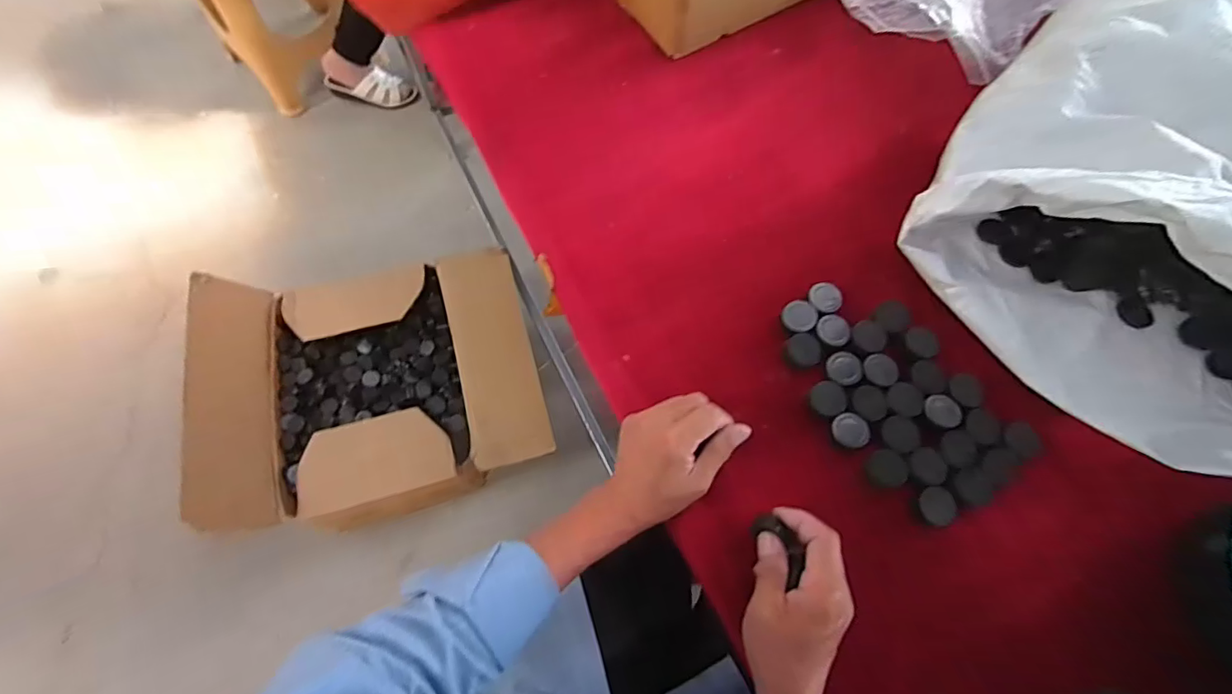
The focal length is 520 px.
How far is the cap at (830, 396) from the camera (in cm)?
47.1
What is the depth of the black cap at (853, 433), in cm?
46.3
